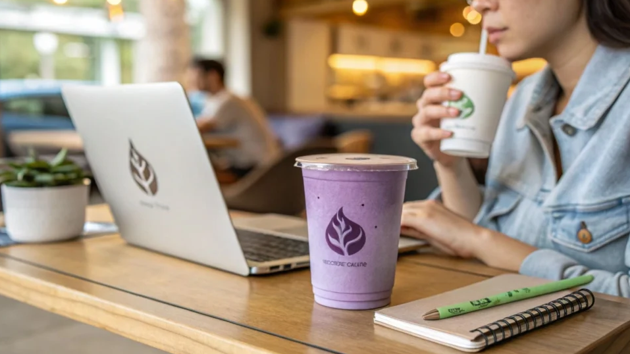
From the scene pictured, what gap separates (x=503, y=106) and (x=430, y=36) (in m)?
8.94

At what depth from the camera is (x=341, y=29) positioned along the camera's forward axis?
27.2 feet

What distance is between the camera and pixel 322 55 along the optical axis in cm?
821

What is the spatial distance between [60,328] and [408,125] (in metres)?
2.93

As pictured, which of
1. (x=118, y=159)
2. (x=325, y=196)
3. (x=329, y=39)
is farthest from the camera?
(x=329, y=39)

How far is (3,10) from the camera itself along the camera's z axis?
227 inches

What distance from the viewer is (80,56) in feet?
21.1

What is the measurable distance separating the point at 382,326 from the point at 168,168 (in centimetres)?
36

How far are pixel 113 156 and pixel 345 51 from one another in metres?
7.64

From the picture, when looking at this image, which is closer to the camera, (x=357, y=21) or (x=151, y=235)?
(x=151, y=235)

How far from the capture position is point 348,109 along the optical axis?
8679 mm

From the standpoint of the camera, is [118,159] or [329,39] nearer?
[118,159]

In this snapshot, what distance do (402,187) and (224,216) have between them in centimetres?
23

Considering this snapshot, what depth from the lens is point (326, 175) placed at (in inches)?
24.0

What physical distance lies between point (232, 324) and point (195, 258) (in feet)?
0.89

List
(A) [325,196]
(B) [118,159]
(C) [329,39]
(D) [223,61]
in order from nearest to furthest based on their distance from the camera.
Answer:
1. (A) [325,196]
2. (B) [118,159]
3. (D) [223,61]
4. (C) [329,39]

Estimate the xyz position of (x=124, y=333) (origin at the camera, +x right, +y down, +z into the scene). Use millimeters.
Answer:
(-199, 165, 658)

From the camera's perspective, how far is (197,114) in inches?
248

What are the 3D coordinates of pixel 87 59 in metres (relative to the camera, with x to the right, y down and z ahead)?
(-2.35, -1.21, 6.48)

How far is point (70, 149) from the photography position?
4137 millimetres

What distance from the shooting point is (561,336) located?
0.57 metres

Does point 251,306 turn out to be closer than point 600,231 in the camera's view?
Yes

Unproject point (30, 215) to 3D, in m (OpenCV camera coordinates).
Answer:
(-0.45, 0.06, 1.00)
